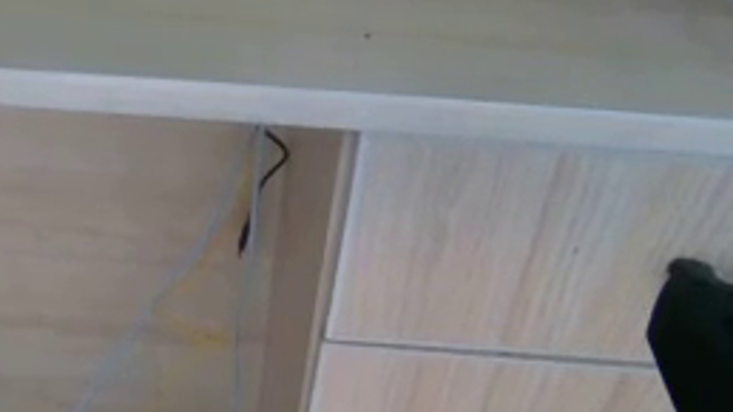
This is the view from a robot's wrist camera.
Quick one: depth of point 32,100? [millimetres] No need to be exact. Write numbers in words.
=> Three hundred sixty-seven millimetres
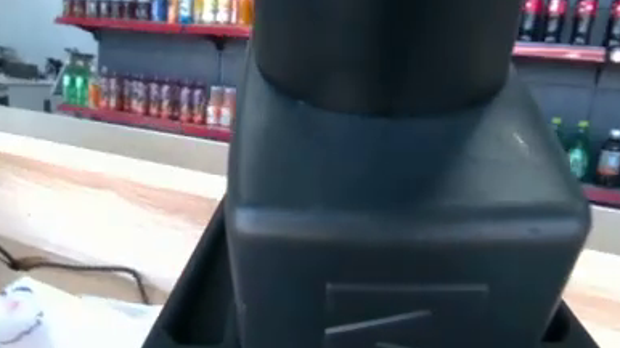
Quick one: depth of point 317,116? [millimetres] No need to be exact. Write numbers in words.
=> Sixty-three millimetres
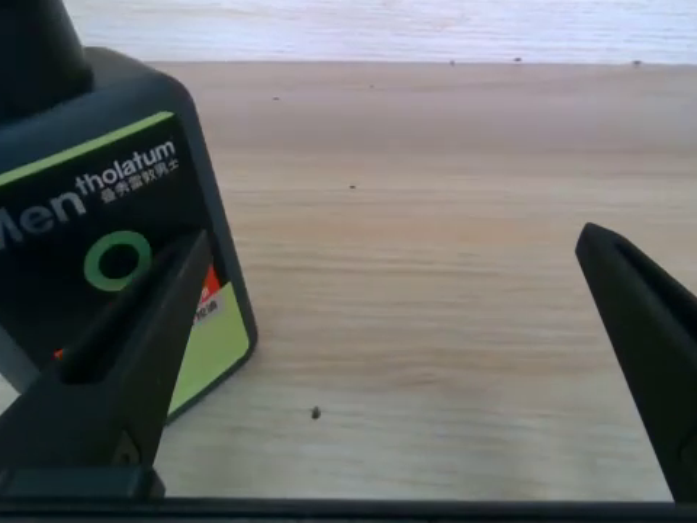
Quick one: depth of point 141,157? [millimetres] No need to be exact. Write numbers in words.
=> One hundred nine millimetres
